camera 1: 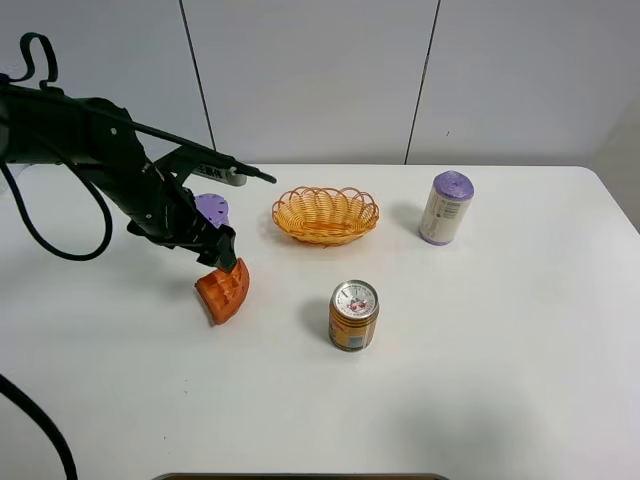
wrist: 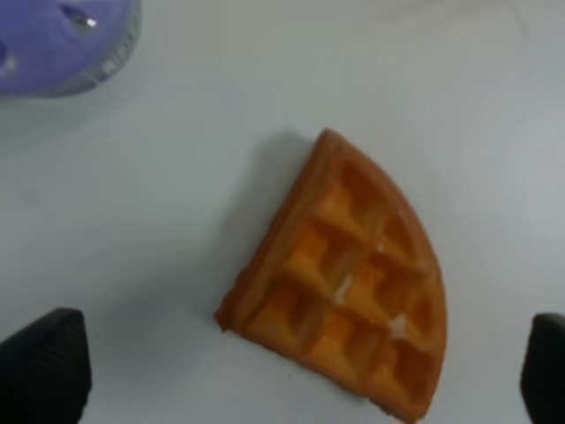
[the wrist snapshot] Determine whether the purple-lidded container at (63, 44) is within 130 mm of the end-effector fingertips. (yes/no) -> yes
